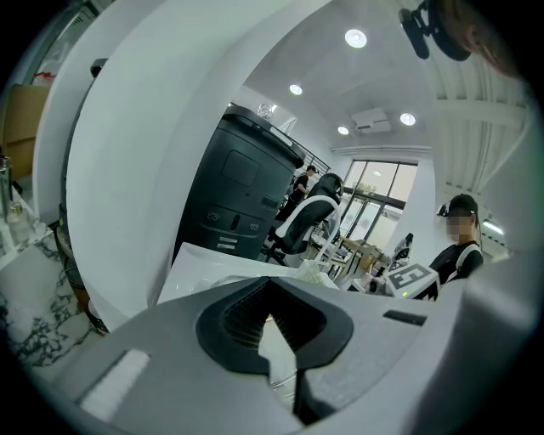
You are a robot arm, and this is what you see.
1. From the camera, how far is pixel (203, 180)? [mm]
508 mm.
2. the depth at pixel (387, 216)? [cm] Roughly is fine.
369 cm.
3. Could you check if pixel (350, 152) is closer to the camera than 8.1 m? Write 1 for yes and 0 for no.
1
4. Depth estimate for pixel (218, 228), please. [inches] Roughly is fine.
24 in.
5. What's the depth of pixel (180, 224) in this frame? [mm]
529 mm.
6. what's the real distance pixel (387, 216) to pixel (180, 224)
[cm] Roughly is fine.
561 cm.
